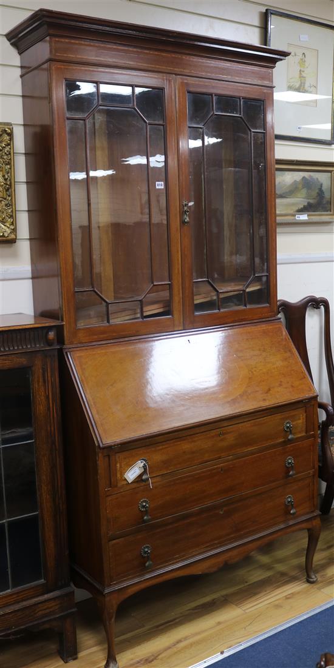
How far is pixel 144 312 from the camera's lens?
8.14ft

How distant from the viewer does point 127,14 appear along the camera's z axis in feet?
8.96

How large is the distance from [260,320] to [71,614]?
1.41m

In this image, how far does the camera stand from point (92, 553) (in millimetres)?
2258

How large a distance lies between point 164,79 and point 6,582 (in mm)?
1920

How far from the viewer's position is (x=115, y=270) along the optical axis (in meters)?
2.42

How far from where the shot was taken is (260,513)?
102 inches

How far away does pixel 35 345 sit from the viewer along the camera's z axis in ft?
7.17

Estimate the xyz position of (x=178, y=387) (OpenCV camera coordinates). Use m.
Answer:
(0.04, 0.20, 2.40)

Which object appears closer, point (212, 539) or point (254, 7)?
point (212, 539)

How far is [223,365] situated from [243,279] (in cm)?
44

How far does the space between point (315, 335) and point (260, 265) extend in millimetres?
893

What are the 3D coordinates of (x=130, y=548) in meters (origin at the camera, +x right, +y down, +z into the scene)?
(-0.13, 0.75, 2.23)

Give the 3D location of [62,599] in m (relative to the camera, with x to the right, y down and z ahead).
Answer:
(-0.37, 0.96, 2.30)

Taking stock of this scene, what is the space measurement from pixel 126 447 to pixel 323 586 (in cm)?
125

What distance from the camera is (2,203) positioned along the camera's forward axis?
7.97ft

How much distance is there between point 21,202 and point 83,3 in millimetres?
872

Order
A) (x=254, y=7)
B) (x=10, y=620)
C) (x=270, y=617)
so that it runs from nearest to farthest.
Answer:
(x=10, y=620) → (x=270, y=617) → (x=254, y=7)

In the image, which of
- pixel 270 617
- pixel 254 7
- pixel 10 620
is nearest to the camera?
pixel 10 620

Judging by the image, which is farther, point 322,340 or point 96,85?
point 322,340

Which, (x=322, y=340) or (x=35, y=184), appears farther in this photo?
(x=322, y=340)

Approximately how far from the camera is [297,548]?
3.15 meters

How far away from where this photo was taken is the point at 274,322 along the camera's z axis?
2.85 m
